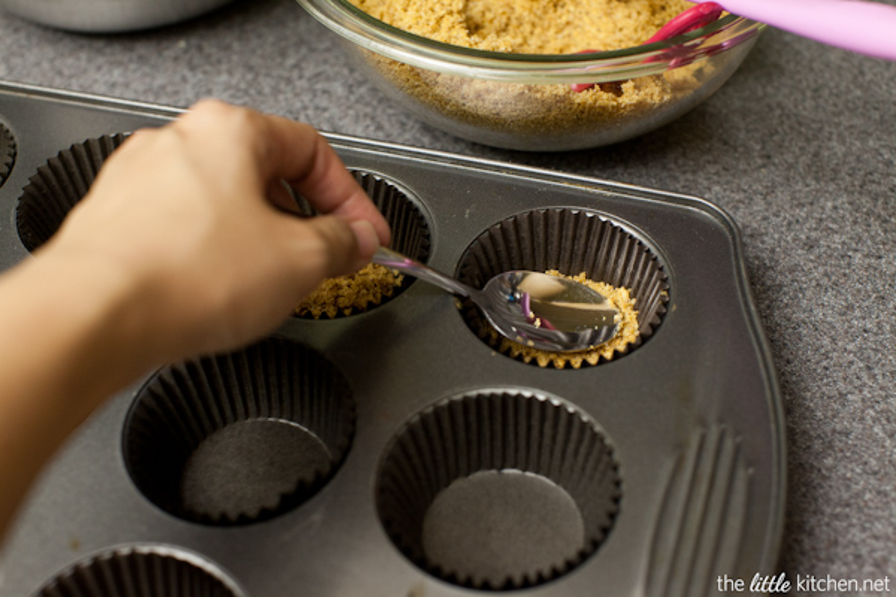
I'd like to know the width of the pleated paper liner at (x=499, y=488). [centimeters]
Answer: 7.0 centimeters
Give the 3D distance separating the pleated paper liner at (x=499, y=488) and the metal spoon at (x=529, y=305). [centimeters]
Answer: 5.9 centimeters
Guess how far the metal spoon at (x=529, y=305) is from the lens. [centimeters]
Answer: 37.4 centimeters
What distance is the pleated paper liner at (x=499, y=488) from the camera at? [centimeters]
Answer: 35.5 centimeters
